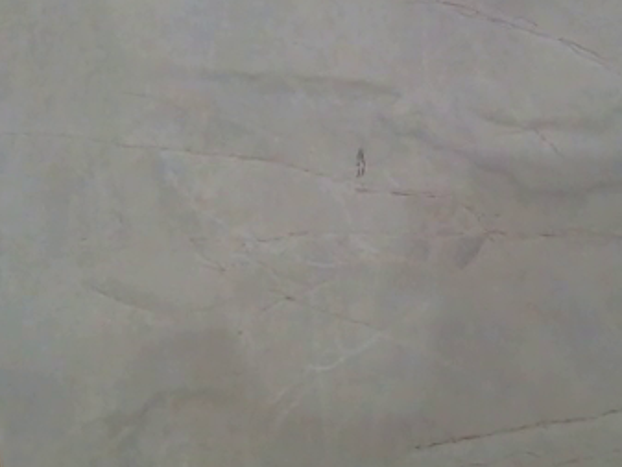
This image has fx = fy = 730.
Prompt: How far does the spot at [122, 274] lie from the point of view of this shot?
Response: 191 mm.

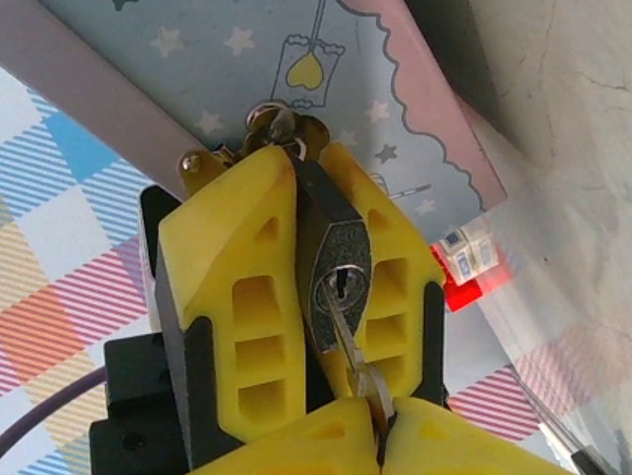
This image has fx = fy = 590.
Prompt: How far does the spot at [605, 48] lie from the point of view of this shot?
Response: 104 mm.

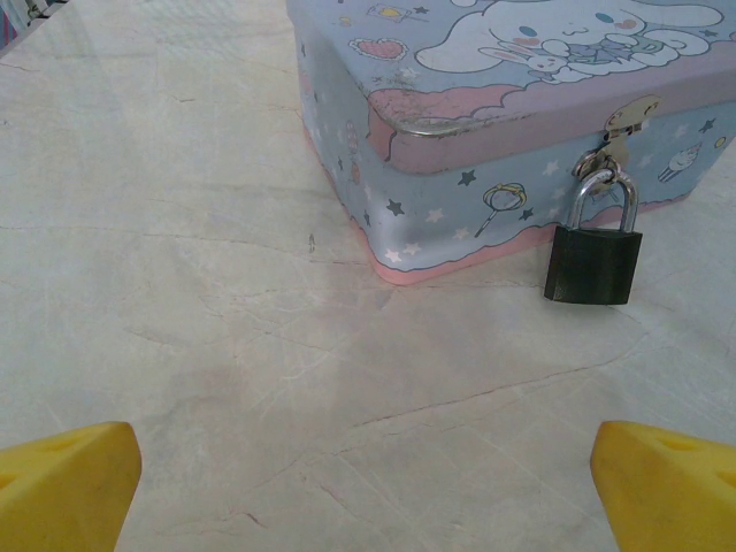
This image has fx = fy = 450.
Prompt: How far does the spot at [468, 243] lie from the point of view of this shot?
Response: 176 mm.

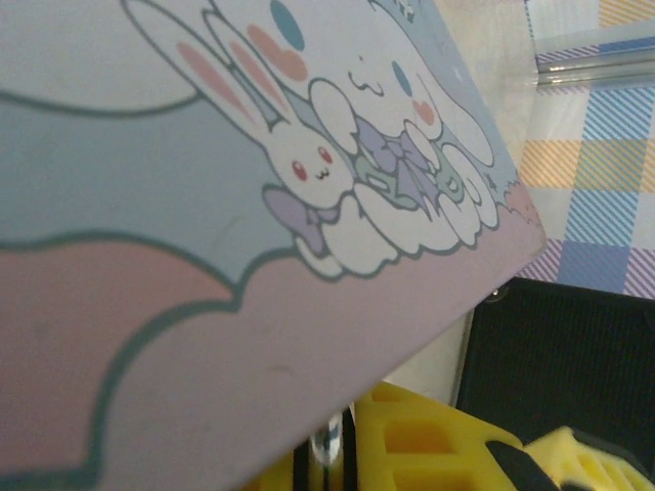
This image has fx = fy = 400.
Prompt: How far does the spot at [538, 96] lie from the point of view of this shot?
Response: 732 mm.

